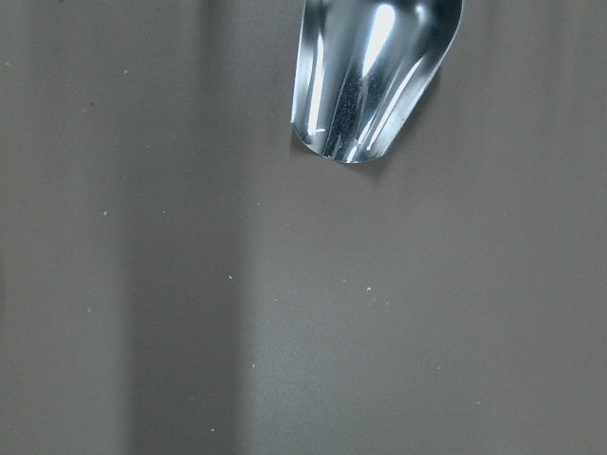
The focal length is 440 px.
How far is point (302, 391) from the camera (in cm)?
33.2
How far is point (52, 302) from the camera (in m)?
0.327
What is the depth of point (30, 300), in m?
0.327
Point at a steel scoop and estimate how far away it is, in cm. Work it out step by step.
Pixel: (372, 54)
Endpoints: (296, 70), (428, 83)
Apparent size = sqrt((428 - 296)^2 + (83 - 70)^2) = 133 px
True size: about 8.8 cm
Depth = focal length * true size / apparent size = 440 * 8.8 / 133 = 29.1 cm
